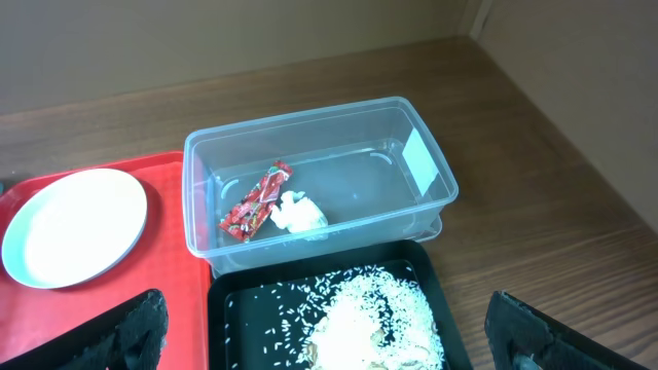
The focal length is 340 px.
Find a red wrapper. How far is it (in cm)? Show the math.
Position in the image: (241, 224)
Opposite edges: (231, 234), (290, 169)
Span in the image = sqrt((290 - 231)**2 + (234 - 169)**2) = 88 px
Physical span ~ 12.9 cm
Depth = focal length * physical span / span in the image = 340 * 12.9 / 88 = 49.8 cm
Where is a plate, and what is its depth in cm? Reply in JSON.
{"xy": [76, 226], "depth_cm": 47.0}
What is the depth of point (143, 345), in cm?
8.3
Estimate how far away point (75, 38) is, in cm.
53.8
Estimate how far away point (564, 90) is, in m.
0.57
